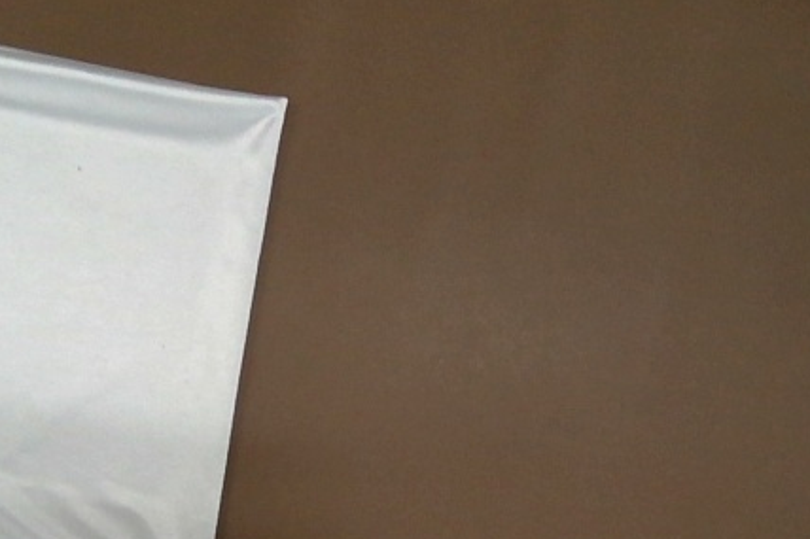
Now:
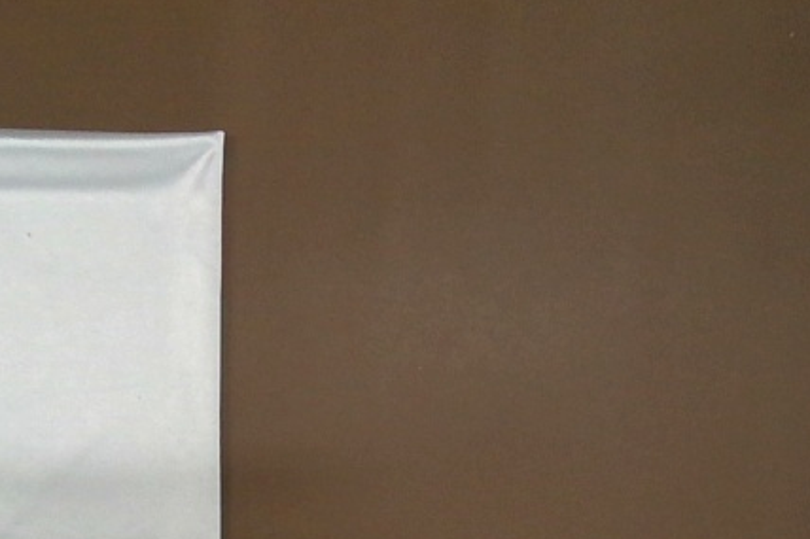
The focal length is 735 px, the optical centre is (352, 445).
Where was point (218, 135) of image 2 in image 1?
[282, 101]
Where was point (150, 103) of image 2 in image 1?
[219, 58]
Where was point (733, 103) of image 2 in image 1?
[785, 153]
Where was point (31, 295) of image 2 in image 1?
[72, 229]
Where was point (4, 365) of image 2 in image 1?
[35, 294]
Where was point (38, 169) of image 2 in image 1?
[99, 105]
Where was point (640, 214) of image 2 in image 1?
[678, 247]
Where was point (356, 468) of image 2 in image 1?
[364, 449]
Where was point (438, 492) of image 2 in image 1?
[439, 485]
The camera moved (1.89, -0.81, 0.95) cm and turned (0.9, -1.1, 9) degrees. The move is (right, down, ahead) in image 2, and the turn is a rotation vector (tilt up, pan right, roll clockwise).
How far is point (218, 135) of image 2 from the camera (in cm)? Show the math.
In image 1: (282, 101)
Lens distortion: small
With the camera's turn undone = (282, 101) rotated by (-0.9, 1.1, -9) degrees = (245, 130)
Shift in x = 245 − 218 = 27 px
Pixels from centre = 245 − 352 = -107 px
Depth = (focal length × move right − pixels from centre × move ahead) / shift = (735 × 1.89 − (-107) × 0.95) / 27 = (1389.15 − (-101.65)) / 27 = 1490.8 / 27 = 55.2 cm
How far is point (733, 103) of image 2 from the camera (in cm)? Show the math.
In image 1: (785, 153)
Lens distortion: small
With the camera's turn undone = (785, 153) rotated by (-0.9, 1.1, -9) degrees = (751, 98)
Shift in x = 751 − 733 = 18 px
Pixels from centre = 751 − 352 = 399 px
Depth = (focal length × move right − pixels from centre × move ahead) / shift = (735 × 1.89 − 399 × 0.95) / 18 = (1389.15 − 379.05) / 18 = 1010.1 / 18 = 56.1 cm
